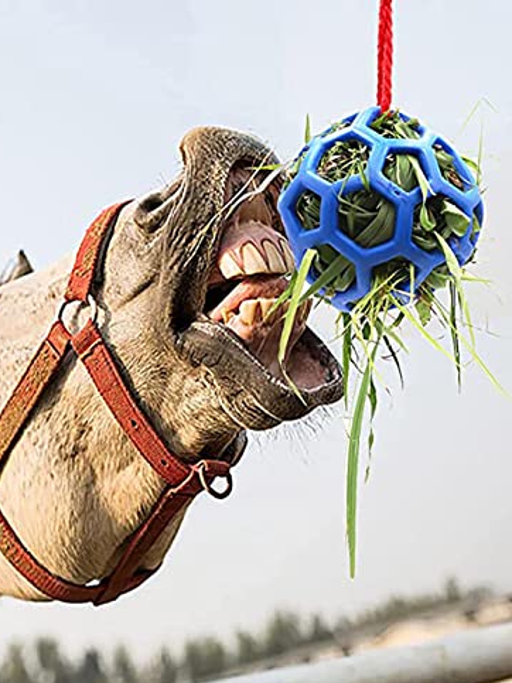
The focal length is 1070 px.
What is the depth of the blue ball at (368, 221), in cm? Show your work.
Edge pixels: (296, 260), (468, 163)
Physical size ≈ 14.2 cm
Size in pixels = √((468 - 296)² + (260 - 163)²) = 197 px
Distance from the camera = focal length × physical size / size in pixels = 1070 × 14.2 / 197 = 77.1 cm
